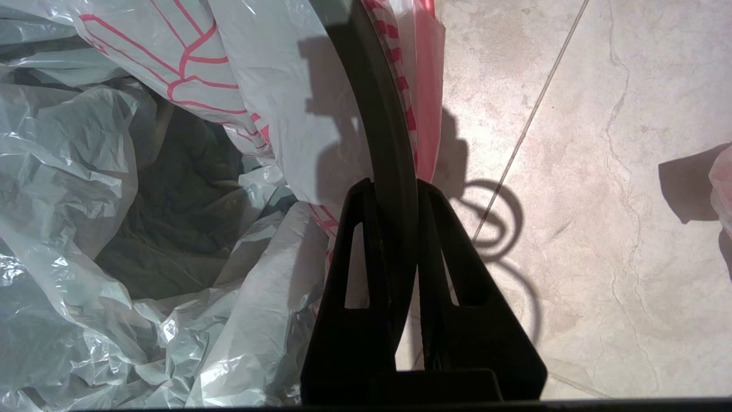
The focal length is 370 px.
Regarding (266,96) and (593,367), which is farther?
(593,367)

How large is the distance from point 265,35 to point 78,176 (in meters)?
0.119

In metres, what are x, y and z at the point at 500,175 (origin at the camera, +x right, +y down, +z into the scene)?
(0.125, -0.027, 0.344)

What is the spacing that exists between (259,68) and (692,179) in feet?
1.224

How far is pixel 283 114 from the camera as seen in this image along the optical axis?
0.427 feet

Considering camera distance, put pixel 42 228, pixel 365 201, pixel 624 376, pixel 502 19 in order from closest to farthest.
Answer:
pixel 365 201
pixel 42 228
pixel 502 19
pixel 624 376

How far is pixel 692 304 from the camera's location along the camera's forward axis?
0.344m

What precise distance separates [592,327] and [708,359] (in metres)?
0.112

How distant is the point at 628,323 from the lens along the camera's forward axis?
1.181 ft

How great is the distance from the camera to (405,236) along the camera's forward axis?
0.365 feet

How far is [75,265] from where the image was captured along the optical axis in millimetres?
161

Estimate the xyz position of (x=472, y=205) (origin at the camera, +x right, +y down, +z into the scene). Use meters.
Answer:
(0.102, 0.001, 0.356)

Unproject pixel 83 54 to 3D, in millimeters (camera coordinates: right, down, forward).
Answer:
(-132, -70, 170)

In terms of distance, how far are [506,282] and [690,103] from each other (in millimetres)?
218

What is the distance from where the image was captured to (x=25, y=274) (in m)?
0.156

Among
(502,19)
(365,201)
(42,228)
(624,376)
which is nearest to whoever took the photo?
(365,201)

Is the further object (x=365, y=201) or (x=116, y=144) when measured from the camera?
(x=116, y=144)

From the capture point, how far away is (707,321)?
347mm

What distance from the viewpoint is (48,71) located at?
0.168 m

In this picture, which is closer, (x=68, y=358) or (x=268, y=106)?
(x=268, y=106)

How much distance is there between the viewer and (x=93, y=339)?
16.0 cm

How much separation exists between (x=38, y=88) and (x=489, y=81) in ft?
1.007

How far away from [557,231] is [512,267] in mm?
54
